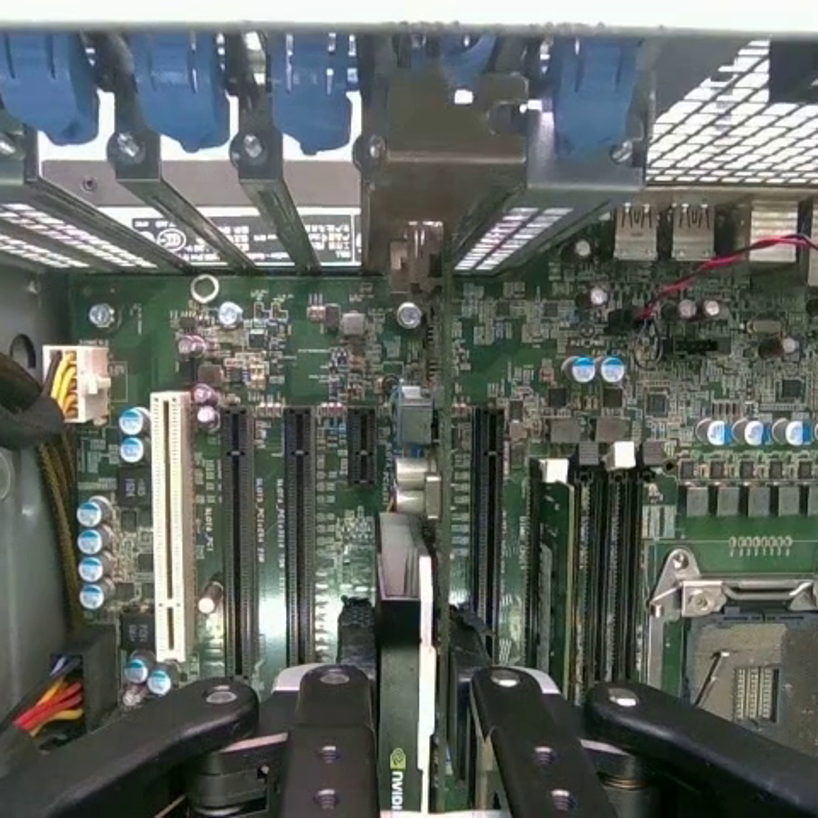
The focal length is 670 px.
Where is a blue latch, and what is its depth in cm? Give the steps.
Location: (181, 86)
Edge pixels: (138, 97), (222, 81)
Apparent span = sqrt((222 - 138)^2 + (97 - 81)^2) = 86 px
True span ≈ 1.2 cm
Depth = focal length * true span / apparent span = 670 * 1.2 / 86 = 9.3 cm
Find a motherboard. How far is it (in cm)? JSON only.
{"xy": [326, 341], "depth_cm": 22.1}
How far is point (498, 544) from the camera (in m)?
0.22
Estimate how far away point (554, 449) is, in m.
0.22
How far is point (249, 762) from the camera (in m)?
0.09
